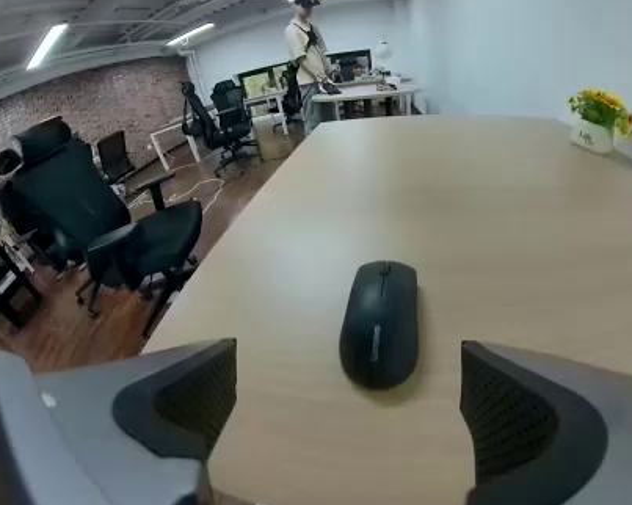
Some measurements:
Q: Let me know the depth of the surface at x=510, y=87. Round it.
A: approx. 0.9 metres
Q: Kindly provide the distance between the surface at x=427, y=71 and the mouse near x=378, y=323. Round it.
A: approx. 4.0 metres
Q: Check if the surface at x=385, y=234 is closer to camera than the surface at x=491, y=317. (yes/no)
A: no
Q: Is the mouse near x=378, y=323 at less than 0.38 metres from the camera? (yes/no)
A: yes
Q: Compute the depth of the surface at x=239, y=52 in camera coordinates. Round it.
A: approx. 4.6 metres
Q: If you measured straight from the surface at x=510, y=87 to the surface at x=206, y=210 with a ruler, what would you get? Round it.
A: approx. 2.7 metres
Q: The surface at x=206, y=210: more than 1 metre from the lens or not? (yes/no)
A: yes
Q: Pick the nearer of the surface at x=242, y=46 and the surface at x=427, y=71.
A: the surface at x=427, y=71
